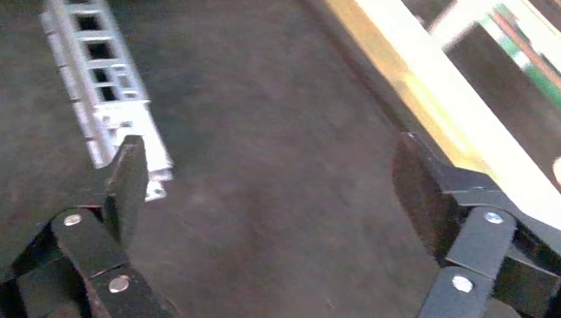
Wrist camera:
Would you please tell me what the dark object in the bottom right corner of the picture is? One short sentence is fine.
It is one of the gripper's fingers.
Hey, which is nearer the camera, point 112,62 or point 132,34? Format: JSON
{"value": "point 112,62"}
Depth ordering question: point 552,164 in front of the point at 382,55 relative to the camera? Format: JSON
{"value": false}
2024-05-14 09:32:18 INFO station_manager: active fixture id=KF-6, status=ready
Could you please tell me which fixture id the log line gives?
KF-6
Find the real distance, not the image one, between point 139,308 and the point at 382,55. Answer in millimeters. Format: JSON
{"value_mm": 347}
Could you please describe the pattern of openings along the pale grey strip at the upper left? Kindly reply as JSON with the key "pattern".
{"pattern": "a row of dark rectangular openings"}
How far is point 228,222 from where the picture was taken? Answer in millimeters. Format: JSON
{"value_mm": 239}
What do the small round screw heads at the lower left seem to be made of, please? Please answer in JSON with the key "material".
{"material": "metal"}
